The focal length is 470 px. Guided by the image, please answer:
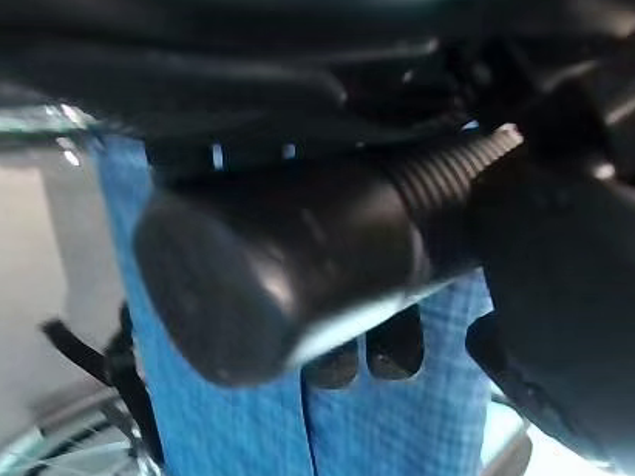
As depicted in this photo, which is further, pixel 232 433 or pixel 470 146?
pixel 232 433

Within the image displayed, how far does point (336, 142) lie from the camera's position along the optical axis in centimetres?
8.0

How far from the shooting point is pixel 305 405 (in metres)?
0.22

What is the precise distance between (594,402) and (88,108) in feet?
0.28

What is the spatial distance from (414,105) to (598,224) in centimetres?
2.9

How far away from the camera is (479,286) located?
5.35 inches

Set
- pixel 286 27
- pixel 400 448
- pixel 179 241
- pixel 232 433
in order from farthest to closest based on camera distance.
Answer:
pixel 232 433, pixel 400 448, pixel 179 241, pixel 286 27

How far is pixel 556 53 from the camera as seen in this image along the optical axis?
0.194 ft

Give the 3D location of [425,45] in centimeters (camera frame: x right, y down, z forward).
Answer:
(1.3, -2.3, 5.9)

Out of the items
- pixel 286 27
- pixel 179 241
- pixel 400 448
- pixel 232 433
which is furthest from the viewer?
pixel 232 433

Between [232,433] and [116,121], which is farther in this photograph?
[232,433]

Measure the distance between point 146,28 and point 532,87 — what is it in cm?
4.6

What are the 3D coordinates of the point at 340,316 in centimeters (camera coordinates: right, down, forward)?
(0.3, 1.2, 7.0)

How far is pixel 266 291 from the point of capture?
0.07 metres

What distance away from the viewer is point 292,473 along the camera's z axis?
9.18 inches

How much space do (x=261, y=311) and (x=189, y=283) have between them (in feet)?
0.06

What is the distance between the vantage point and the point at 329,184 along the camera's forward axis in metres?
0.08

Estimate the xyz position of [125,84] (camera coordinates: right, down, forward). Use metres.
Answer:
(-0.025, -0.019, 0.062)

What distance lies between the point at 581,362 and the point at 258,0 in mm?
64

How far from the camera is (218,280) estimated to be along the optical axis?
7.4cm

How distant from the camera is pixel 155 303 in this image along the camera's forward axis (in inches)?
3.39

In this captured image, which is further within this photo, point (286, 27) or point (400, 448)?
point (400, 448)

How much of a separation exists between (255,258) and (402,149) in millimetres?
32
